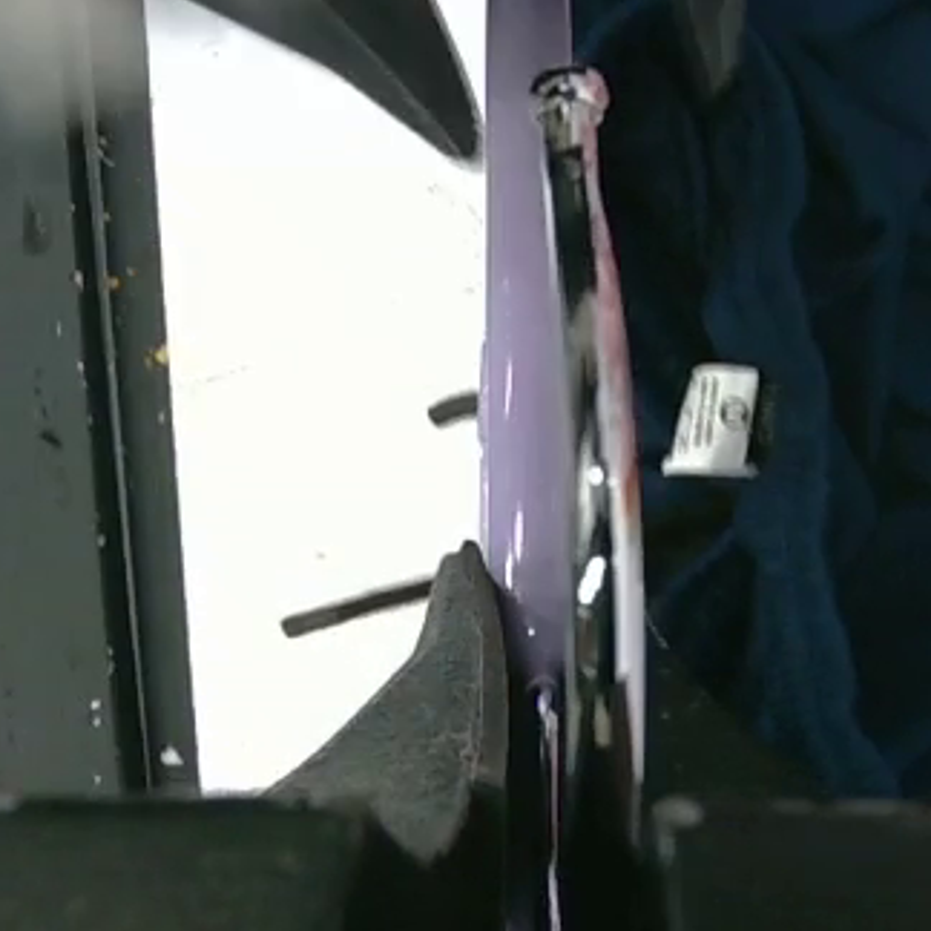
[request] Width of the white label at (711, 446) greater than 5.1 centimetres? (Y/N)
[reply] N.
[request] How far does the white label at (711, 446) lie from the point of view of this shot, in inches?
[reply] ~12.7 inches.
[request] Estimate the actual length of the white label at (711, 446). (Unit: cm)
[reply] ~3.2 centimetres.
